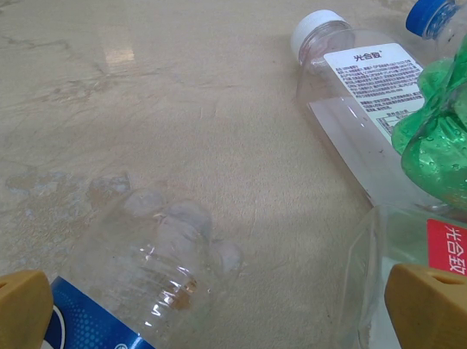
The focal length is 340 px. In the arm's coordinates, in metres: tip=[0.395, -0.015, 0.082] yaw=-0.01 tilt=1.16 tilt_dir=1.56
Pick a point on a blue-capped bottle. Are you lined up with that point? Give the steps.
Blue-capped bottle: pixel (138, 286)
Spot straight below the gripper: (215, 337)
Gap right in the image ≈ -0.036 m
Gap up in the image ≈ 0.022 m
Image right, in the arm's axes = (cos(yaw), sin(yaw)) = (cos(-0.01), sin(-0.01)) = (1.000, -0.010)
Image up, in the arm's axes = (-sin(yaw), cos(yaw)) = (0.010, 1.000)
Move = gap right × image right + gap up × image up = -0.036 × (1.000, -0.010) + 0.022 × (0.010, 1.000) = (-0.036, 0.022) m
New position = tip + move = (0.395, -0.015) + (-0.036, 0.022) = (0.359, 0.007) m
Distance to move = √((-0.036)² + 0.022²) = 0.042 m
Lined up (within 0.02 m)? 0.042 ≥ 0.02, so no
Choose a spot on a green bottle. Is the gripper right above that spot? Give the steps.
Green bottle: pixel (443, 143)
Spot straight below the gripper: (215, 337)
Gap right in the image ≈ 0.073 m
Gap up in the image ≈ 0.039 m
Image right, in the arm's axes = (cos(yaw), sin(yaw)) = (cos(-0.01), sin(-0.01)) = (1.000, -0.010)
Image up, in the arm's axes = (-sin(yaw), cos(yaw)) = (0.010, 1.000)
Move = gap right × image right + gap up × image up = 0.073 × (1.000, -0.010) + 0.039 × (0.010, 1.000) = (0.073, 0.038) m
New position = tip + move = (0.395, -0.015) + (0.073, 0.038) = (0.468, 0.023) m
Distance to move = √(0.073² + 0.038²) = 0.082 m
Lined up (within 0.02 m)? 0.082 ≥ 0.02, so no
